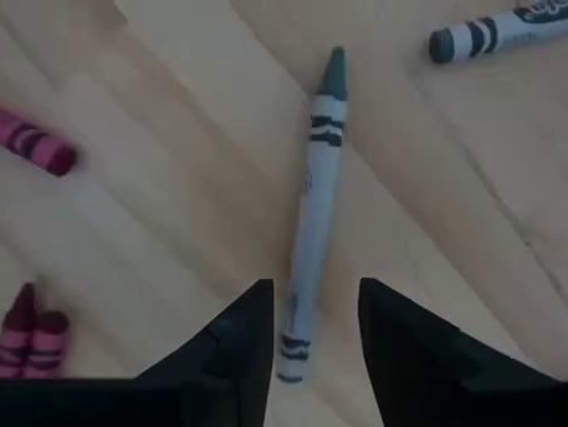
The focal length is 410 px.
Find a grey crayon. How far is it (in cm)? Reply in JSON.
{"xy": [312, 187], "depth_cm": 10.9}
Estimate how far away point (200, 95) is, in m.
0.106
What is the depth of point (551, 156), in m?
0.112
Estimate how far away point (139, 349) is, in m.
0.121
